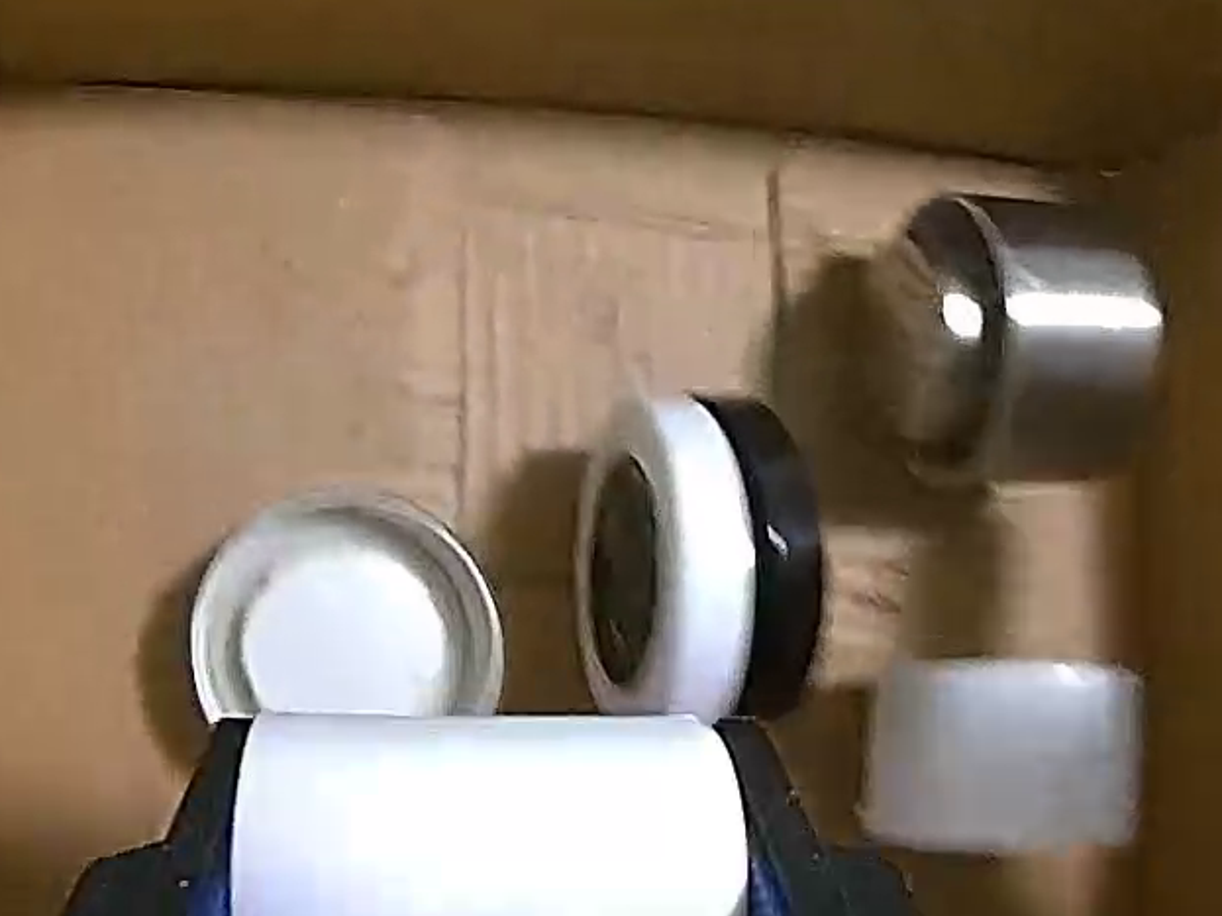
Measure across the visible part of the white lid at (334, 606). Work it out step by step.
True size ≈ 6.4 cm
Opposite edges: (190, 609), (492, 604)
Apparent size = √((492 - 190)² + (609 - 604)²) = 302 px
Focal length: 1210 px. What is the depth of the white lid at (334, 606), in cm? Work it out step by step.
Depth = focal length · true size / apparent size = 1210 · 6.4 / 302 = 25.6 cm
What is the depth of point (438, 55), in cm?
27.9
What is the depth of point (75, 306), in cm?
27.4
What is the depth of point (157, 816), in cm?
26.0
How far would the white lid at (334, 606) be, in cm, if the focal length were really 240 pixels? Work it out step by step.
Depth = focal length · true size / apparent size = 240 · 6.4 / 302 = 5.1 cm
